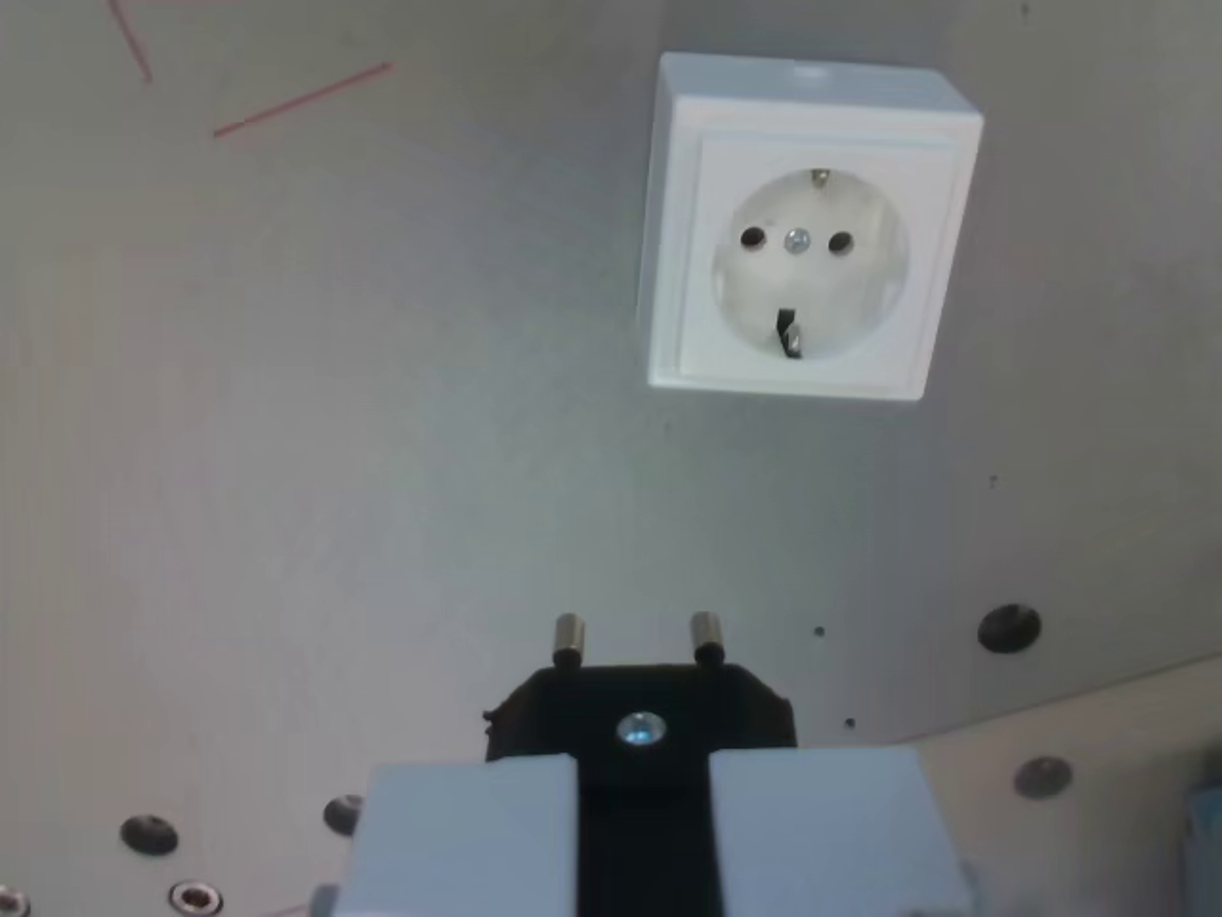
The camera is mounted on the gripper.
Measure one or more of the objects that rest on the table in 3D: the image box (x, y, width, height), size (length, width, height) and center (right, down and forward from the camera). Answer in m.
- white power socket: [638, 53, 345, 346]; [0.062, 0.062, 0.052]; [0.039, -0.053, 0.256] m

